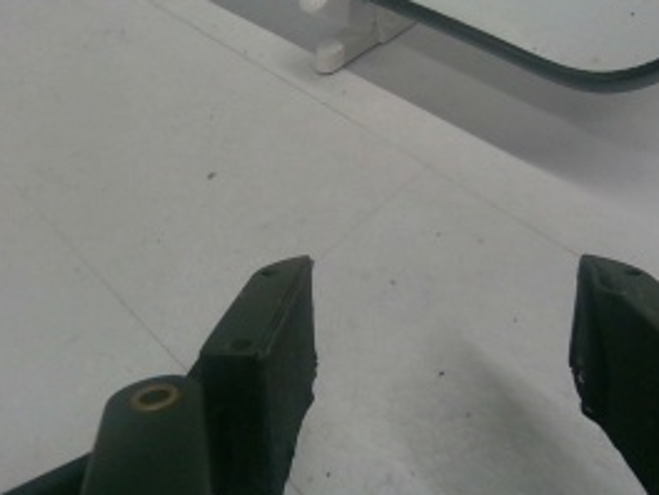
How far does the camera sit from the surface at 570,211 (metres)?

0.152 metres

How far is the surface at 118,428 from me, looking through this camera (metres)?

0.063 metres

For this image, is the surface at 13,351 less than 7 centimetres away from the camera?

No

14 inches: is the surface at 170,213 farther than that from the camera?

No

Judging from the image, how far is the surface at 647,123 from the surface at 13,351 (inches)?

7.9 inches

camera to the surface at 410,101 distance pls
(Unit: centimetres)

19.0 centimetres

